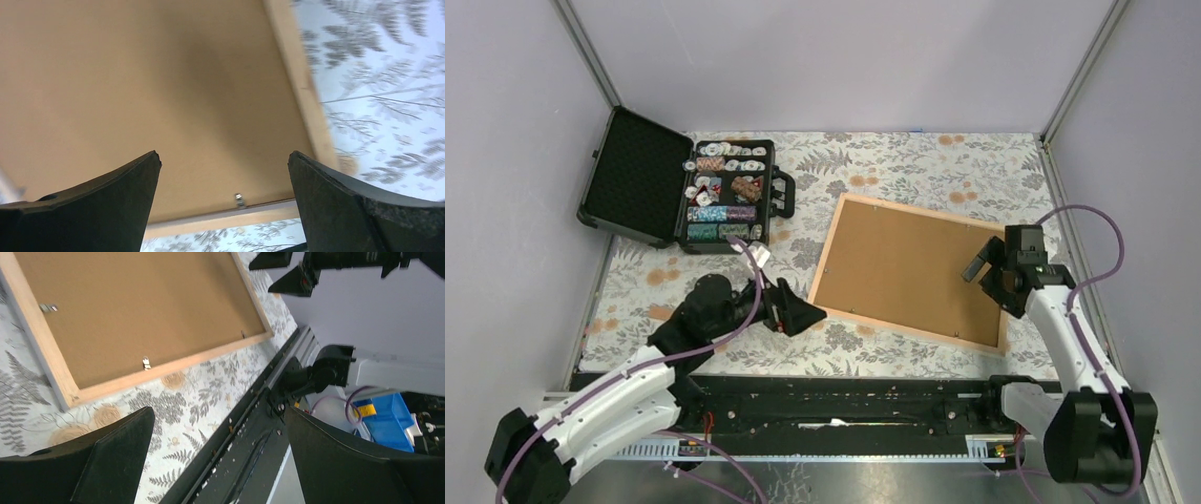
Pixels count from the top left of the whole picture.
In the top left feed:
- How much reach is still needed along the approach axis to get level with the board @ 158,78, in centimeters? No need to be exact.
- That'd be 10 centimeters.
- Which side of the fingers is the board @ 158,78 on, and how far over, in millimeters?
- I'd say 64 millimeters left.
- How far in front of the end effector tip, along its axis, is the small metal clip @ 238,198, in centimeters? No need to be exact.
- 2 centimeters in the pointing direction.
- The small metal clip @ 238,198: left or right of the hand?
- The small metal clip @ 238,198? right.
